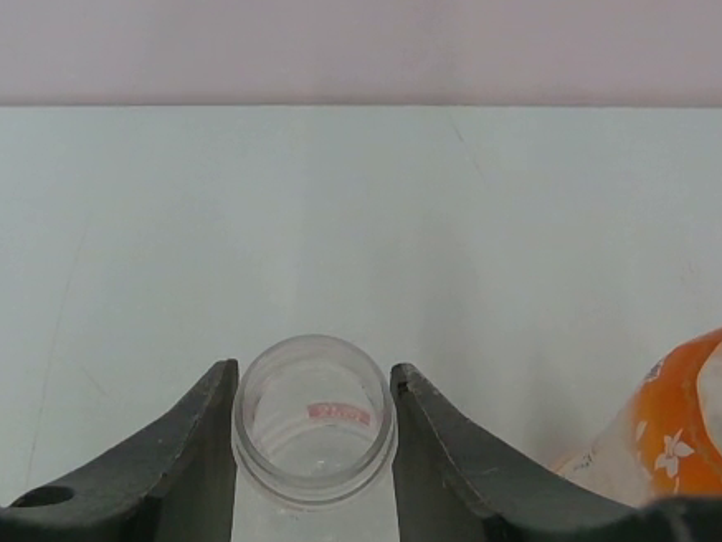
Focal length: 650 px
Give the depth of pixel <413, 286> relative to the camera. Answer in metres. 0.387 metres
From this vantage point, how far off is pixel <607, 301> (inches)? 15.1 inches
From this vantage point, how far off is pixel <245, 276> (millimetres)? 391 millimetres
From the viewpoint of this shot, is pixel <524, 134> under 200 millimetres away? No
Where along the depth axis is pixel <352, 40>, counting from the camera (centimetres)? 43.1 centimetres
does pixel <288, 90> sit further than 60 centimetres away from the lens No
